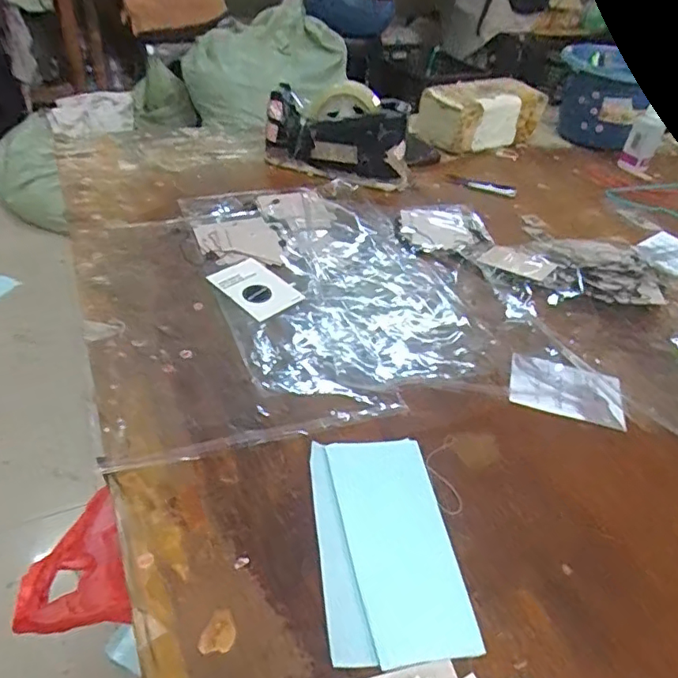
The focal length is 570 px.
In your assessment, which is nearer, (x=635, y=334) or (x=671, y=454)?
(x=671, y=454)

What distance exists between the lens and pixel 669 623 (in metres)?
0.364

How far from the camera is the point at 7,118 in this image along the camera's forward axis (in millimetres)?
2394

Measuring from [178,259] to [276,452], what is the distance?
0.923ft

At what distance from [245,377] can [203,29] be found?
1.690 m

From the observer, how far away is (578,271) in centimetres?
62.5

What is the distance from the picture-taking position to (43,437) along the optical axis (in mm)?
1278

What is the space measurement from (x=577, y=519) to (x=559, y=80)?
79.7 centimetres

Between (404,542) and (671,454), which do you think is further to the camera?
(671,454)

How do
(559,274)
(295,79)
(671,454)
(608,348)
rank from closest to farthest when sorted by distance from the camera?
(671,454)
(608,348)
(559,274)
(295,79)

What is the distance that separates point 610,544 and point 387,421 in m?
0.183

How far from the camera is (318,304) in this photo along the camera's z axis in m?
0.574

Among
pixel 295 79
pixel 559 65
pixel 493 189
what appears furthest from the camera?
pixel 295 79

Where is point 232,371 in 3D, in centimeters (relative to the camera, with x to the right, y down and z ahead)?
(-9.3, 2.8, 49.7)

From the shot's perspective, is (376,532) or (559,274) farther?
(559,274)

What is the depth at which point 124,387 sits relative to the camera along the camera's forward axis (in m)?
0.471

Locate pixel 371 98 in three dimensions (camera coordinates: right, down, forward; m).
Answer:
(0.045, -0.329, 0.777)

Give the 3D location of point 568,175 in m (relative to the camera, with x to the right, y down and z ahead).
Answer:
(0.369, -0.264, 0.914)

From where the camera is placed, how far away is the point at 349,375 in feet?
1.655

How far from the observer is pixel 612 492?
17.31 inches

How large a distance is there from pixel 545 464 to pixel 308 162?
538 millimetres

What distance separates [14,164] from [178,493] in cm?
181.5

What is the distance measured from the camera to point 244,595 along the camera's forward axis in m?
0.352
